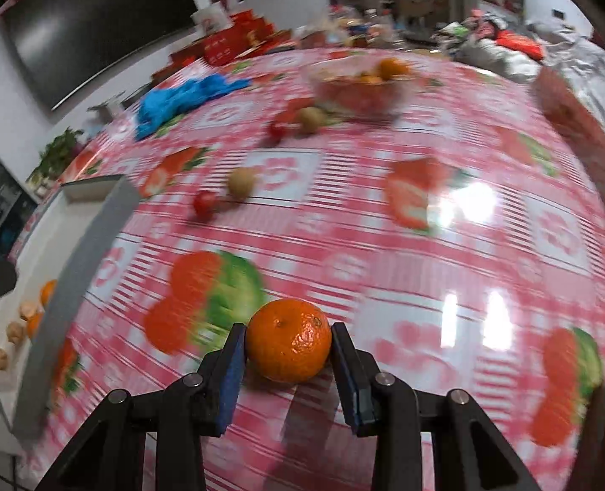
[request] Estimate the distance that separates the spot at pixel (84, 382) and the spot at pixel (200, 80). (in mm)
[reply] 458 mm
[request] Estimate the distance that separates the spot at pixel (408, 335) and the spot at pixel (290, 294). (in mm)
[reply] 68 mm
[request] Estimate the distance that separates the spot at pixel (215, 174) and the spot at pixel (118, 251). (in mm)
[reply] 116 mm
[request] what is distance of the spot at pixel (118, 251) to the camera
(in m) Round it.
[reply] 0.19 m
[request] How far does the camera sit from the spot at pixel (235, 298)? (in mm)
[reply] 147 mm
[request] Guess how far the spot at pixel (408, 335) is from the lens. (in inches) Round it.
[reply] 5 in
